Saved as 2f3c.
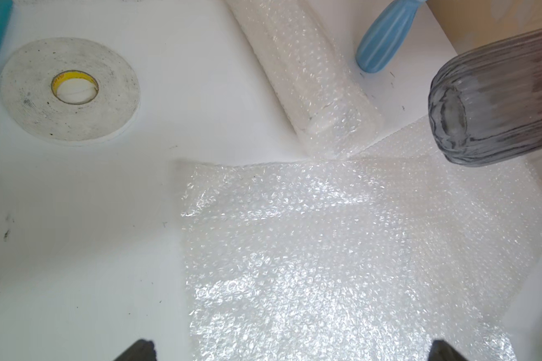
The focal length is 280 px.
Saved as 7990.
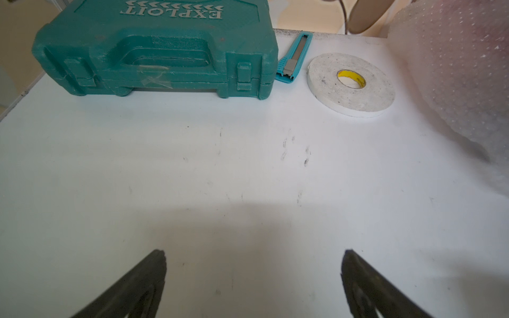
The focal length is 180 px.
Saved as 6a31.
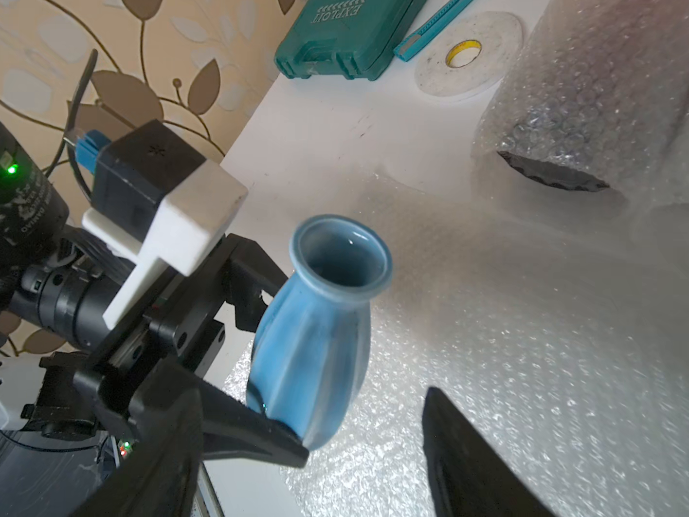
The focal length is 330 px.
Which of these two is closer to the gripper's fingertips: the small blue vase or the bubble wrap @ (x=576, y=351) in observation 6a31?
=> The small blue vase
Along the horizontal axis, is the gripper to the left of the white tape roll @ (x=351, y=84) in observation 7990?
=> Yes
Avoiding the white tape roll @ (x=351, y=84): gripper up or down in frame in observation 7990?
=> Down
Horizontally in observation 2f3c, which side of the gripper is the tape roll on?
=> Left
